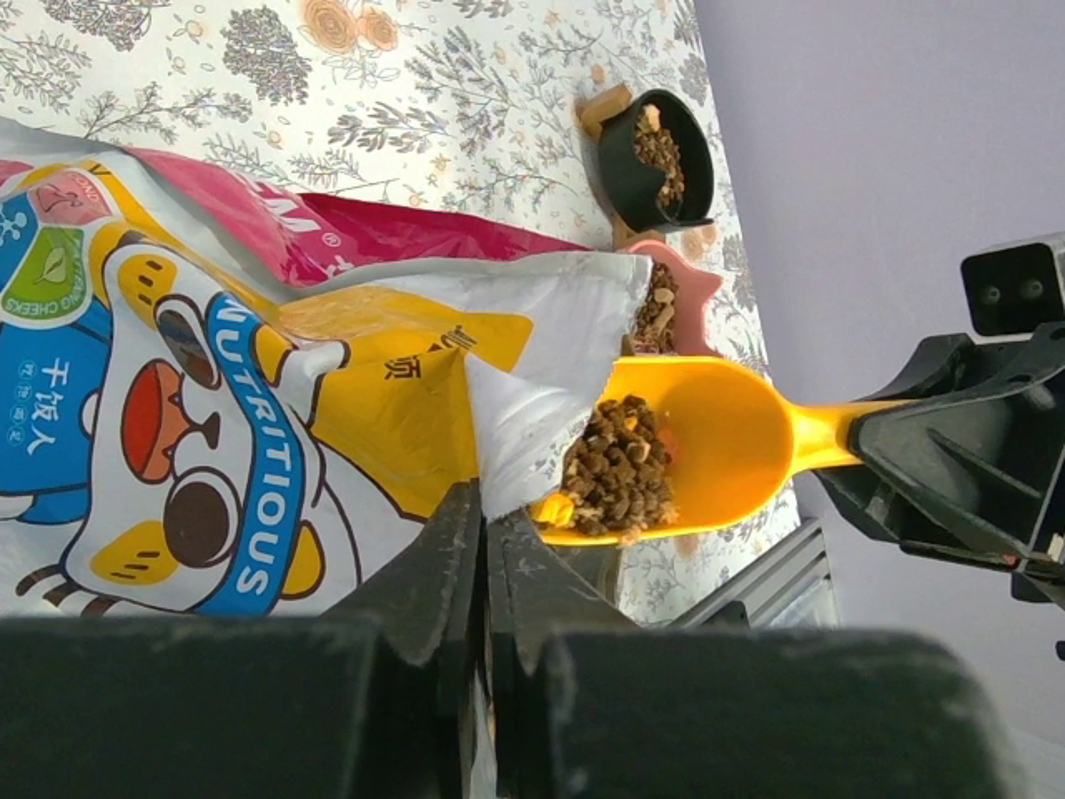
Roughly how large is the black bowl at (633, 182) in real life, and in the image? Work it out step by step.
Actual size ≈ 12.3 cm
Edges: (642, 95), (667, 231)
Apparent size = √((667 - 642)² + (231 - 95)²) = 138 px
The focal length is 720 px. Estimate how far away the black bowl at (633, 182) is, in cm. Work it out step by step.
Depth = focal length × actual size / apparent size = 720 × 12.3 / 138 = 64.2 cm
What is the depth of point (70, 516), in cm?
18.8
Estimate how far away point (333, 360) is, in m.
0.164
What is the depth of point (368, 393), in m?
0.159
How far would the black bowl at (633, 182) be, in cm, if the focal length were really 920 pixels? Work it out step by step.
Depth = focal length × actual size / apparent size = 920 × 12.3 / 138 = 82.0 cm
